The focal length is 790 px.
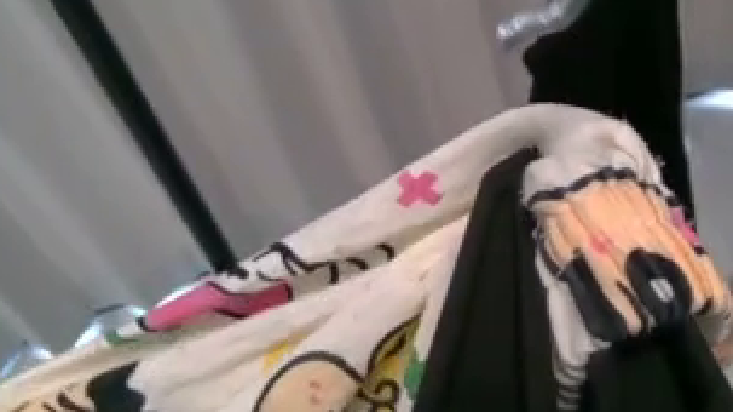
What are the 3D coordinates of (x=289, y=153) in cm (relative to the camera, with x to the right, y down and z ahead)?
(-13.1, -9.1, 141.1)

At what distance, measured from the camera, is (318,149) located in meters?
1.421

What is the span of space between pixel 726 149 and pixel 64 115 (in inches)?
47.92

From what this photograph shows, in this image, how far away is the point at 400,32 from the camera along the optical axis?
1287 mm

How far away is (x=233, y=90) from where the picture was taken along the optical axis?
130.0 centimetres

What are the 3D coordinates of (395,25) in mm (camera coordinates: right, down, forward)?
(50, -292, 1275)

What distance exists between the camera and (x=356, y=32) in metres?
1.269

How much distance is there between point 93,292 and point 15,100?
1.435 ft

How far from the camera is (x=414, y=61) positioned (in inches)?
52.52

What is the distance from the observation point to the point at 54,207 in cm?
137.9

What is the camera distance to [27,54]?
118.0 cm

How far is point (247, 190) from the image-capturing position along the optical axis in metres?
1.449

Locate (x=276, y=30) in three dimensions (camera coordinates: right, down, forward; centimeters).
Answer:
(-13.4, -27.1, 123.8)

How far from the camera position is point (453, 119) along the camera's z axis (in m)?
1.443
